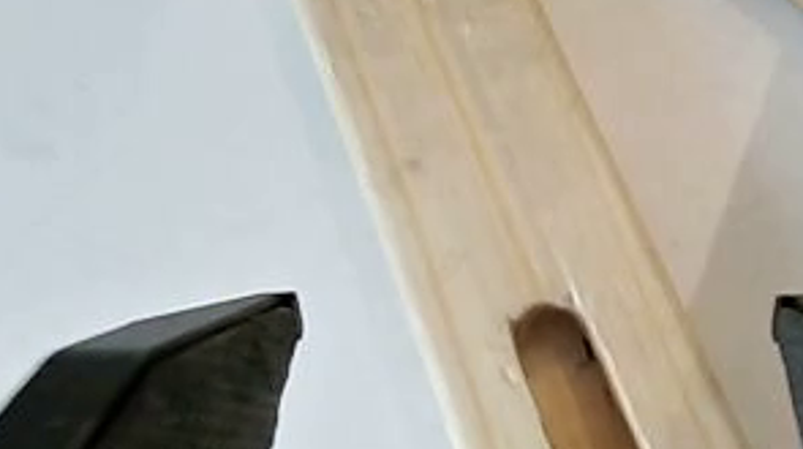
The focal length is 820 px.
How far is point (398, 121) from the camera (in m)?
0.123
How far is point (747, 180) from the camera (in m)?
0.136
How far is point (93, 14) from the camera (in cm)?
15.8
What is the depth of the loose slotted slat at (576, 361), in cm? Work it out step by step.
Actual size ≈ 3.4 cm
Opposite edges: (446, 417), (682, 316)
Apparent size = √((682 − 446)² + (417 − 316)²) = 257 px
Depth = focal length × actual size / apparent size = 820 × 3.4 / 257 = 10.8 cm
